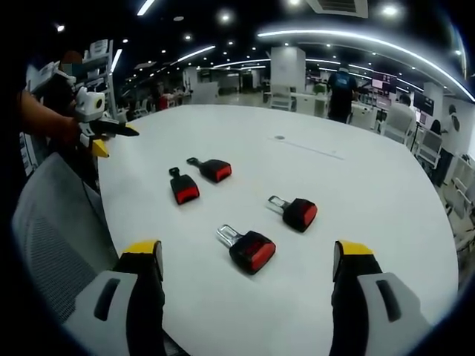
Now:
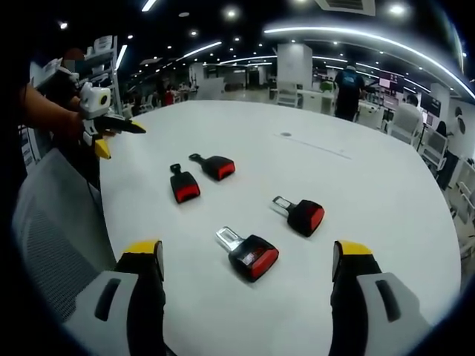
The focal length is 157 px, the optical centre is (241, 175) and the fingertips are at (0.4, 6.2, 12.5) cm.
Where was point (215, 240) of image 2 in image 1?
[216, 237]
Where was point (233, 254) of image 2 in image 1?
[233, 249]
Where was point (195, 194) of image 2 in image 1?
[195, 196]
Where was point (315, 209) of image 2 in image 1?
[308, 207]
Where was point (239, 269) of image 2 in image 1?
[239, 263]
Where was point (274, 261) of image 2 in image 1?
[272, 254]
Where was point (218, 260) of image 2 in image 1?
[219, 256]
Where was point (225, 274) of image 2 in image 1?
[226, 268]
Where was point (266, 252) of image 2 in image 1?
[263, 246]
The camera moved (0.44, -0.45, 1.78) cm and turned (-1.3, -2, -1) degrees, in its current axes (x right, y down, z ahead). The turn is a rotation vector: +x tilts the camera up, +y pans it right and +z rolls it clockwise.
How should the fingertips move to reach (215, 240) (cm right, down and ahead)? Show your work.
Match in image 1: (216, 237)
Lens distortion: small
Corrected for the turn = (216, 237) rotated by (1.3, 2, 1) degrees = (221, 232)
Parallax in y = 232 − 240 = -8 px, too small to triangulate
Estimated depth ≈ 22.1 cm
Right of the camera ≈ -4.0 cm
Down from the camera ≈ 9.9 cm
Offset = (right, down, depth) − fingertips = (-4.0, 9.9, 22.1) − (0.4, 6.2, 12.5) = (-4.4, 3.7, 9.6) cm
Is that point where the fingertips would close? no
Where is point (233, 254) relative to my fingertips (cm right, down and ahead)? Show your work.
Match in image 1: (233, 249)
Lens distortion: too large to triangulate
Estimated depth ≈ 17.9 cm
Right of the camera ≈ -1.1 cm
Down from the camera ≈ 9.9 cm
Offset = (right, down, depth) − fingertips = (-1.1, 9.9, 17.9) − (0.4, 6.2, 12.5) = (-1.5, 3.7, 5.4) cm
Is that point where the fingertips would close? no
